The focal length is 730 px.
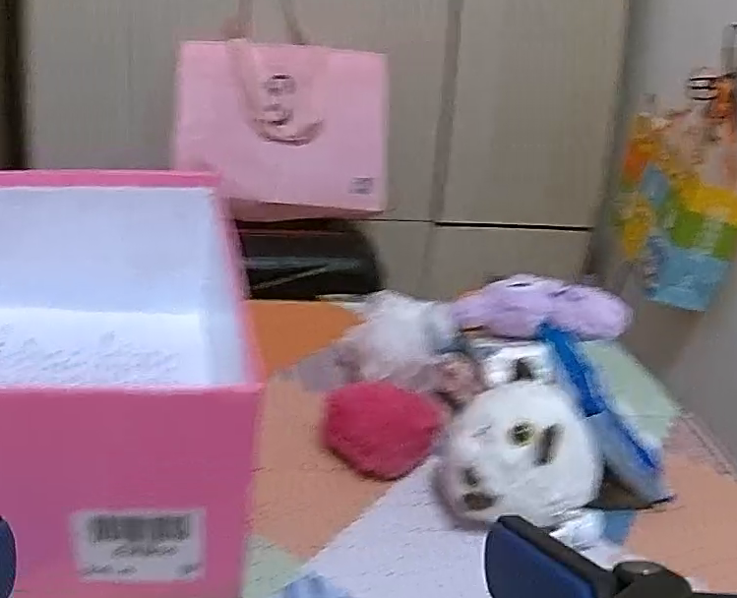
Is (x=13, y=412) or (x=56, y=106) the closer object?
(x=13, y=412)

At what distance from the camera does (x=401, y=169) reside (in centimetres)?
127.3

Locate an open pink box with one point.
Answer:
(9, 403)

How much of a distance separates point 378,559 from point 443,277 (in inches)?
42.27

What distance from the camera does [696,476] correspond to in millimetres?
430

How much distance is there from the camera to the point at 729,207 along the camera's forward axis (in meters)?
0.93

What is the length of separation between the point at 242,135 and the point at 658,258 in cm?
63.5

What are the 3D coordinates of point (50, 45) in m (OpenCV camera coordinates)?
(-0.486, -0.411, 1.036)

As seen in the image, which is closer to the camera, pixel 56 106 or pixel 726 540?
pixel 726 540

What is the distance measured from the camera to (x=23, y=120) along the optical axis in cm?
109.4

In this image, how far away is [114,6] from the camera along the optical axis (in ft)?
3.41

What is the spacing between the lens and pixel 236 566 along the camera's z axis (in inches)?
10.98

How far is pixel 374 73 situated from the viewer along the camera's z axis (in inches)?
43.32

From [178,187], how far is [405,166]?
822mm

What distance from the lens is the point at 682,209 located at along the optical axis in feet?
3.17

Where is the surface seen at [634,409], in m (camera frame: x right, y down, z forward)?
(0.192, 0.075, 0.499)

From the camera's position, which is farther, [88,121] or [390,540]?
[88,121]

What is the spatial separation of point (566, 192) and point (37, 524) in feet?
4.17
